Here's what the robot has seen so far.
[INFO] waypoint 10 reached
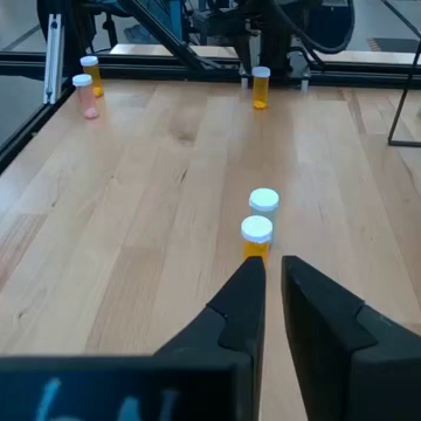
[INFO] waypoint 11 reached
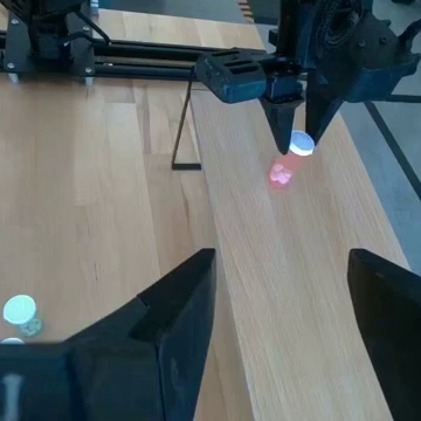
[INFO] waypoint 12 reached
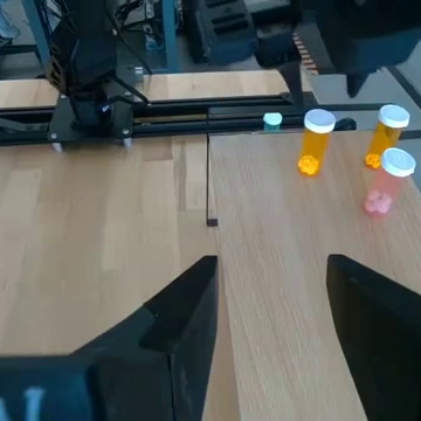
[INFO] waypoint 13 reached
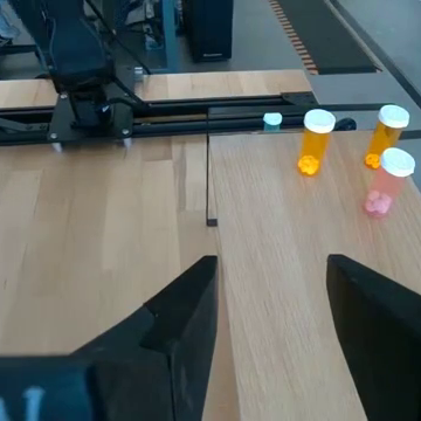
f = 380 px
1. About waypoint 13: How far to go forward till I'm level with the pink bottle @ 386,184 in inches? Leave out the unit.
7.8
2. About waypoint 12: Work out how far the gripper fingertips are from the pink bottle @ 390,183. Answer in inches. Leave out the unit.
8.8
